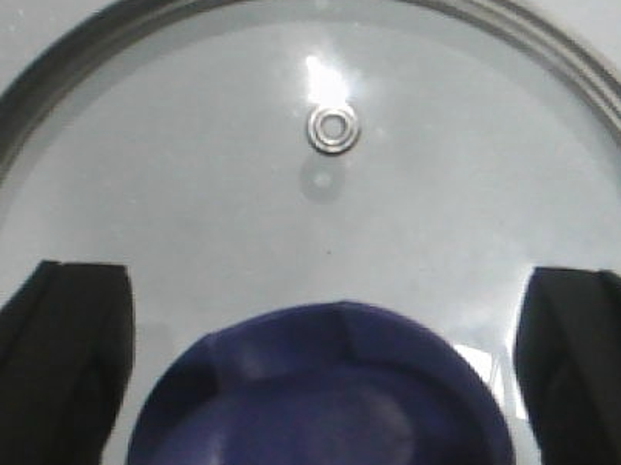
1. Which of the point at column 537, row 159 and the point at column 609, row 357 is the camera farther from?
point at column 537, row 159
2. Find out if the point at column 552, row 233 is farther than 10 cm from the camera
Yes.
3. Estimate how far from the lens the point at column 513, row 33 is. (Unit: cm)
15.9
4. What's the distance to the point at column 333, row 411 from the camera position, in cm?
12.6
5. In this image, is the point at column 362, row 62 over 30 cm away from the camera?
No.
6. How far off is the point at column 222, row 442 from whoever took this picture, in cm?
12.7
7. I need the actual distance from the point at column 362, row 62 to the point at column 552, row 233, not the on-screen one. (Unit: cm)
5.8
